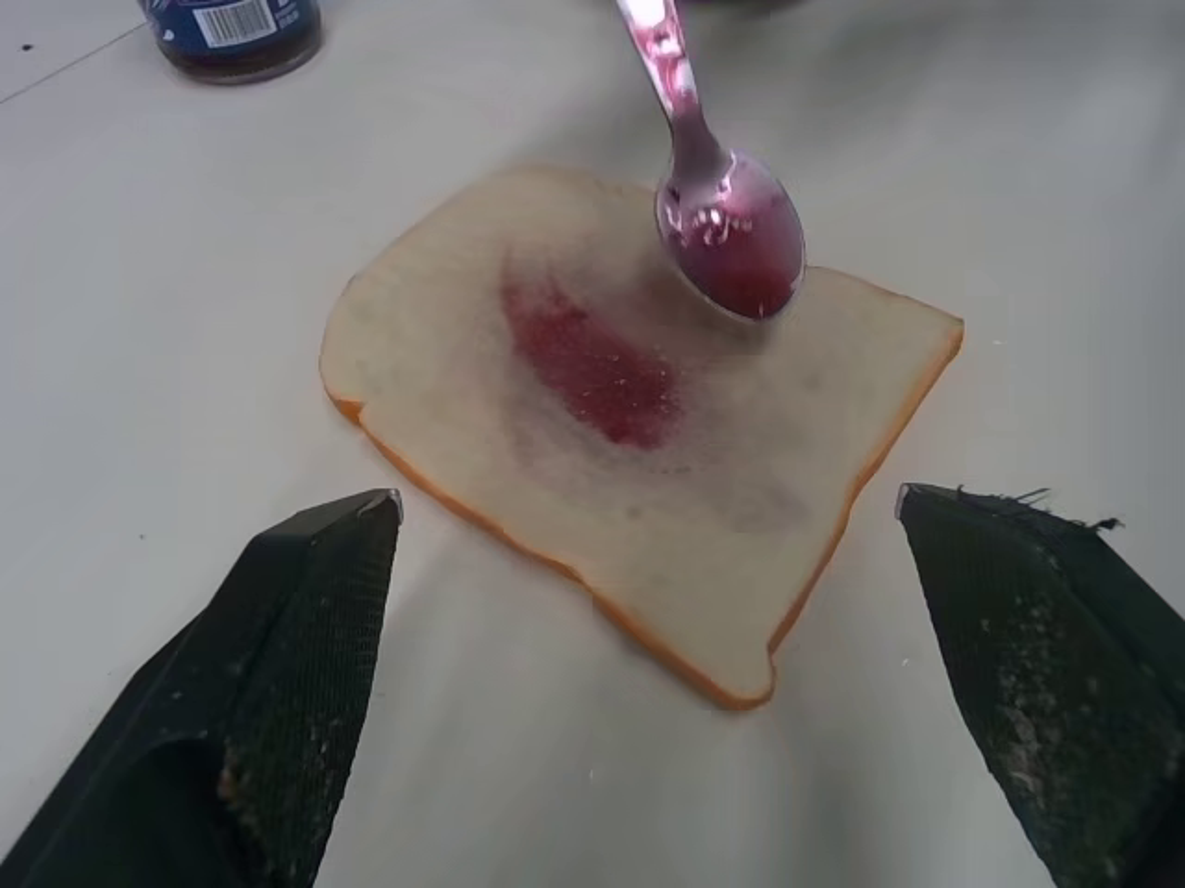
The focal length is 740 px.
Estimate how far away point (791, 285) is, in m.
0.17
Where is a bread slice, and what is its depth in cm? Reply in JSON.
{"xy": [663, 448], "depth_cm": 15.8}
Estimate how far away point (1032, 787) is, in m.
0.07
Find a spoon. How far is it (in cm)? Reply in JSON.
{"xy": [730, 226], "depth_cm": 15.6}
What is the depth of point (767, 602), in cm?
13.9
